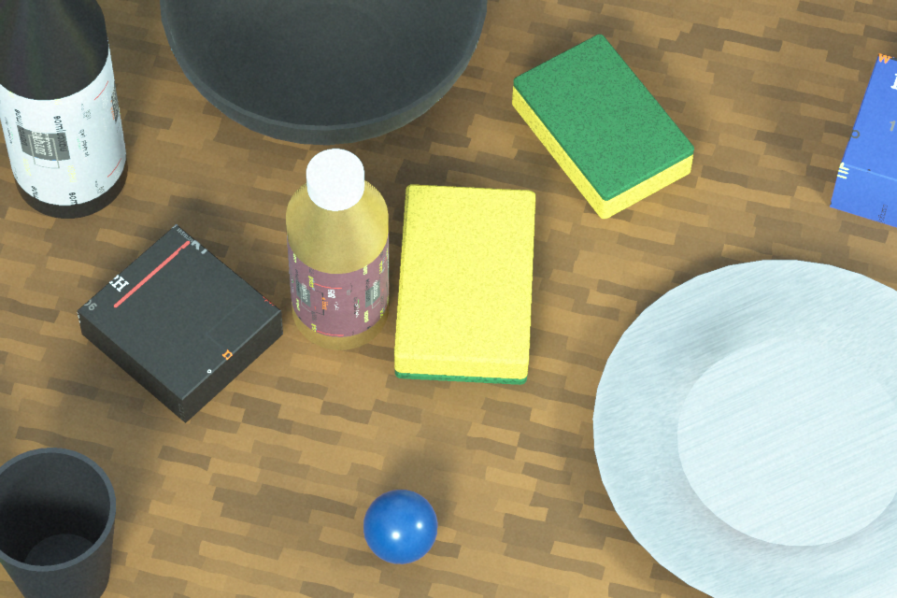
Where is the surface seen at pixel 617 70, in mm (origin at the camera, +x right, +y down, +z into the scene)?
(99, -134, 1596)

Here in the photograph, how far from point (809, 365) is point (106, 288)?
395 millimetres

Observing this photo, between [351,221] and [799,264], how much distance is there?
27.4 centimetres

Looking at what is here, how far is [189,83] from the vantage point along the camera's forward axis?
63.72 inches

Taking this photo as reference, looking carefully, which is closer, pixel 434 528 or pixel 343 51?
pixel 434 528

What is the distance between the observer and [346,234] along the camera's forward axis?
56.56 inches

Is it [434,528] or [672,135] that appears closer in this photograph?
[434,528]

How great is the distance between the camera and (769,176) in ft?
5.221

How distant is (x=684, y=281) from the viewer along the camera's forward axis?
5.100ft

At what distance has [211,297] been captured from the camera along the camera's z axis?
59.52 inches

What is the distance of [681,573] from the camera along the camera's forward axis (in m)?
1.446

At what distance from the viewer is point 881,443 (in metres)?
1.499

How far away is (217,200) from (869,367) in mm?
386

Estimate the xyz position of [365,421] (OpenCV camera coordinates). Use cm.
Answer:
(-4.6, 6.8, 150.6)

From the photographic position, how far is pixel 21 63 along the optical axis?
1.444 metres

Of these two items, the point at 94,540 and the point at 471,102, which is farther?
the point at 471,102

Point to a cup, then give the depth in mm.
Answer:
[56,523], 1456 mm

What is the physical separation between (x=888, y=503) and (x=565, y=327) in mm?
205
